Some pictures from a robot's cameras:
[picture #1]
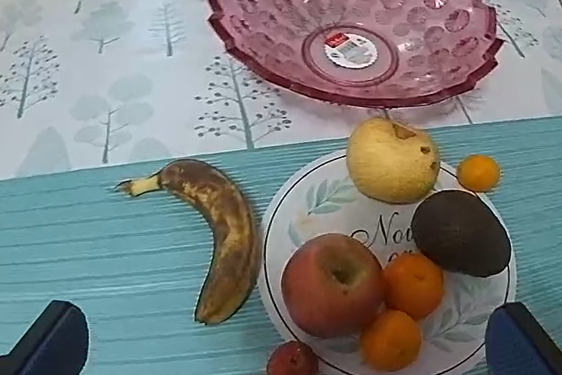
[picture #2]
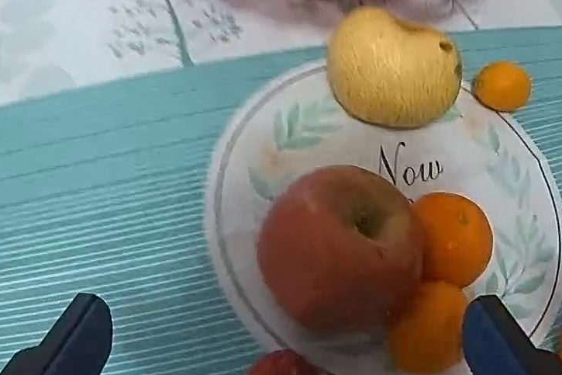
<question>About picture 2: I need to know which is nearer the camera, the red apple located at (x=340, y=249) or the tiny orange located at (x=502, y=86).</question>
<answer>the red apple</answer>
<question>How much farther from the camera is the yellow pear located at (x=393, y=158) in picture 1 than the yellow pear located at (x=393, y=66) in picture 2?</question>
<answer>11 centimeters</answer>
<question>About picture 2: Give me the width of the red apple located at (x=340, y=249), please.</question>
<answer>~7 centimeters</answer>
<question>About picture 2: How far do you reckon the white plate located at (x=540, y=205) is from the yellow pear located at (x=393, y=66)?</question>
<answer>~12 centimeters</answer>
